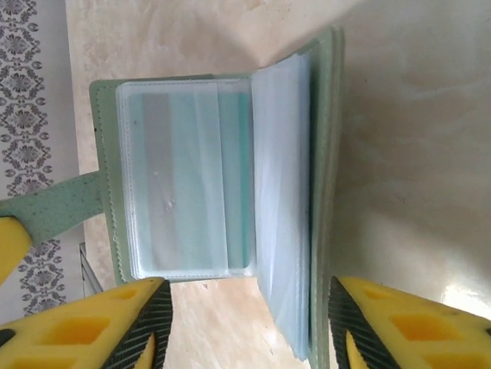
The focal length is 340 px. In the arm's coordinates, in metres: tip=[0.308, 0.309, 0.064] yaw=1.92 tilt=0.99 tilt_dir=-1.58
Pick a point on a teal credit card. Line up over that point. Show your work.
Teal credit card: pixel (192, 179)
Where the gripper would land: (367, 249)
Offset right in the picture ≈ -0.051 m
Offset up in the picture ≈ 0.024 m
Picture right, in the arm's axes = (cos(yaw), sin(yaw)) = (cos(1.92), sin(1.92)) = (-0.342, 0.940)
Picture up, in the arm's axes = (-sin(yaw), cos(yaw)) = (-0.940, -0.342)
Move = offset right × picture right + offset up × picture up = -0.051 × (-0.342, 0.940) + 0.024 × (-0.940, -0.342) = (-0.005, -0.056) m
Goal = tip + move = (0.308, 0.309) + (-0.005, -0.056) = (0.303, 0.253) m
Length of the move = √((-0.005)² + (-0.056)²) = 0.056 m
Already lined up (within 0.02 m)? 0.056 ≥ 0.02, so no
